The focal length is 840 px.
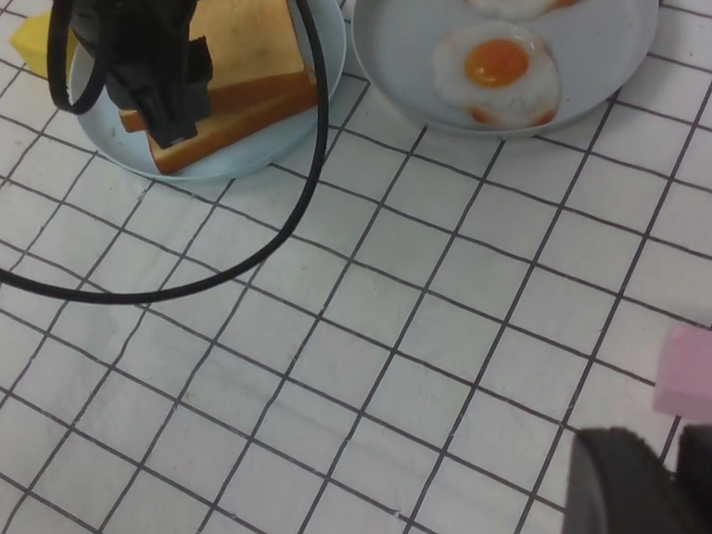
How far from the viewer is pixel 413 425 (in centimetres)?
44.4

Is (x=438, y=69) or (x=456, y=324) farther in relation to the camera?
(x=438, y=69)

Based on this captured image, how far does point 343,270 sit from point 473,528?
162 millimetres

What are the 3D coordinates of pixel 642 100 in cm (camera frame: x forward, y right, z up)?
(51.8, 17.2, 10.0)

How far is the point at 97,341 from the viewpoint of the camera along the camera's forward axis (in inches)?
19.30

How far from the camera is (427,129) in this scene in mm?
529

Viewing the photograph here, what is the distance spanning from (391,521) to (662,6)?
1.194ft

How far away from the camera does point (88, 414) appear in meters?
0.470

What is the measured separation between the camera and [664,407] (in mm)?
424

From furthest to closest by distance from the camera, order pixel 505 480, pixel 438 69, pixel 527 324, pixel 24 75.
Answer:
pixel 24 75, pixel 438 69, pixel 527 324, pixel 505 480

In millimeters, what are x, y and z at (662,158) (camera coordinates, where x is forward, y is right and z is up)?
(499, 177, 63)

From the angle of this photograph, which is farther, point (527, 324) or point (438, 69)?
point (438, 69)

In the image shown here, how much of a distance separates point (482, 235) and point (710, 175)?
131 millimetres

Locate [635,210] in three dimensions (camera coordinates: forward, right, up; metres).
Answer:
(0.485, 0.157, 0.031)

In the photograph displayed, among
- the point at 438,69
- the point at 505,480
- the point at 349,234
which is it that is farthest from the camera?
the point at 438,69

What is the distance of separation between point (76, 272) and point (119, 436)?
11.3 cm

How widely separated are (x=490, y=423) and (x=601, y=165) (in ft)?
0.558

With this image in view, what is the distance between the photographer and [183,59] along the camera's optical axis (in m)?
0.413

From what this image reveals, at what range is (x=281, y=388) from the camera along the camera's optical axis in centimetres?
46.3

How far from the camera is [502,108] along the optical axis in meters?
0.517

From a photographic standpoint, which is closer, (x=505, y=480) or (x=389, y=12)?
(x=505, y=480)

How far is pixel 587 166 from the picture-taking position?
50.2 centimetres

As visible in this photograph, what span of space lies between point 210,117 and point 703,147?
0.955 ft
